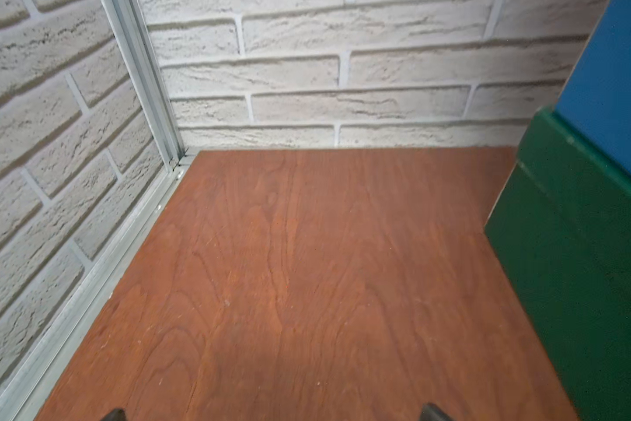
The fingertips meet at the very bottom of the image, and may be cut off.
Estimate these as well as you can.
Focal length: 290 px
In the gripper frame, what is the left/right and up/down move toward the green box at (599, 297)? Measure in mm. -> Right by 203 millimetres, down by 22 millimetres
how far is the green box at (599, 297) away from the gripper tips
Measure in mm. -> Roughly 223 millimetres
